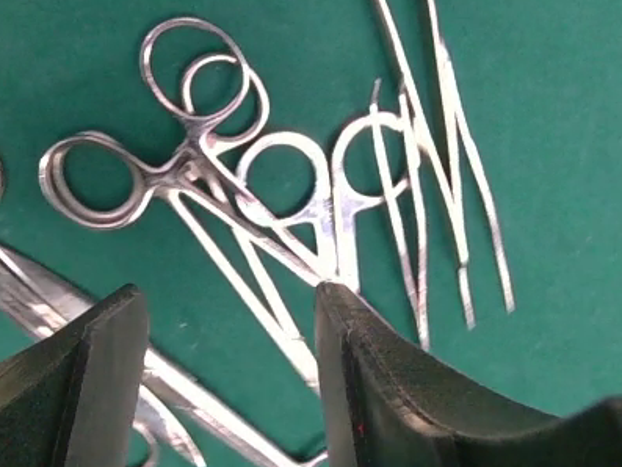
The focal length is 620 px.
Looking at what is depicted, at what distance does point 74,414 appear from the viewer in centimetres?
8.7

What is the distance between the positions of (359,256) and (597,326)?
0.102m

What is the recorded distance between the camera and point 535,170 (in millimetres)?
194

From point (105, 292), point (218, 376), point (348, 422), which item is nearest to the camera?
point (348, 422)

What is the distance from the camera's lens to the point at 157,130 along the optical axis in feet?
0.510

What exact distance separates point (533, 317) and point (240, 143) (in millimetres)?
125

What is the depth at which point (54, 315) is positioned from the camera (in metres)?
0.169

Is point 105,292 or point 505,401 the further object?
point 105,292

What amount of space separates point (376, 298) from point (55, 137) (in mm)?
108

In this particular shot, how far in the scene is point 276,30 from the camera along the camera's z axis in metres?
0.153

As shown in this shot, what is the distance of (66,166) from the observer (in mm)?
153

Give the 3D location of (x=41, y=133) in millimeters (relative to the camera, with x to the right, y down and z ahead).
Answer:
(-67, -25, 147)

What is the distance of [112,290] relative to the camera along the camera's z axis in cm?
17.2

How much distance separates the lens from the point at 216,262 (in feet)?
0.581

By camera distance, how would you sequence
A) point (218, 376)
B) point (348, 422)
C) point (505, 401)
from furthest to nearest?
1. point (218, 376)
2. point (348, 422)
3. point (505, 401)

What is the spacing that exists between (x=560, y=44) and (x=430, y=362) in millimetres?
121

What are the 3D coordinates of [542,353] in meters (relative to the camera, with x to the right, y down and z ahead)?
(0.084, 0.043, 0.231)

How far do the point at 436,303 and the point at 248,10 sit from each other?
0.367 ft

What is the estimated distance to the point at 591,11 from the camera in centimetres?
17.6

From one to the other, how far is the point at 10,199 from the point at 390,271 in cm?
11.3

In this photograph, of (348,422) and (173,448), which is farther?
(173,448)

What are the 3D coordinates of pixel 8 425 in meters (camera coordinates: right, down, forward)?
(-0.034, 0.021, 0.066)

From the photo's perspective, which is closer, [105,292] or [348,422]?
[348,422]
